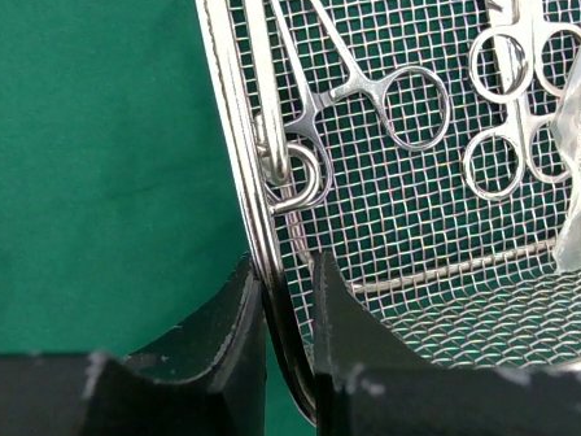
true distance pixel (17, 127) to pixel (210, 9) - 9.7 centimetres
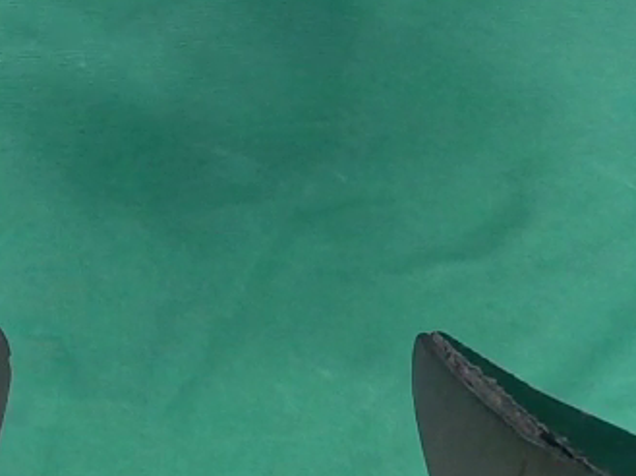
true distance pixel (437, 59) to pixel (333, 471) - 13.8 centimetres
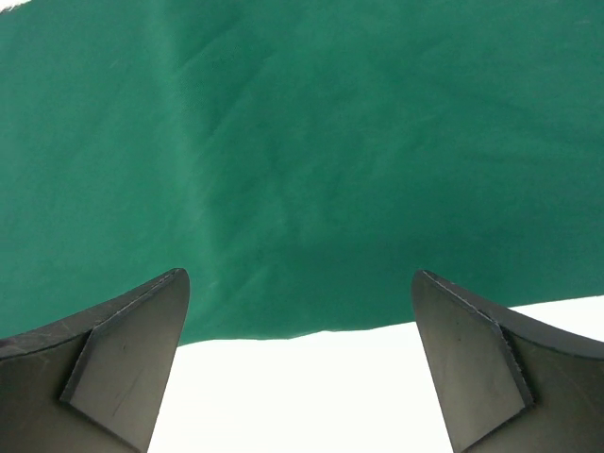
true distance pixel (99, 139) to pixel (213, 353) - 18.0 centimetres
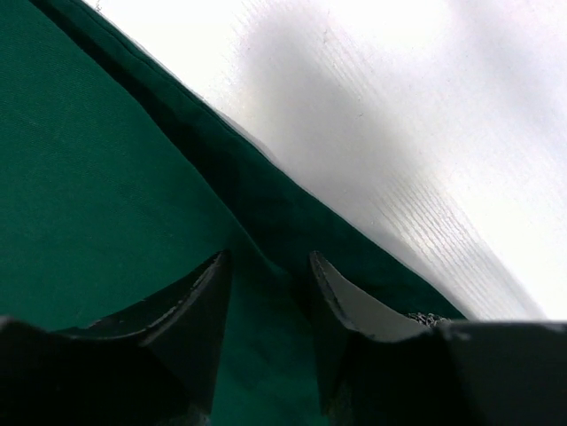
true distance pixel (350, 398) to pixel (522, 59) - 15.5 centimetres
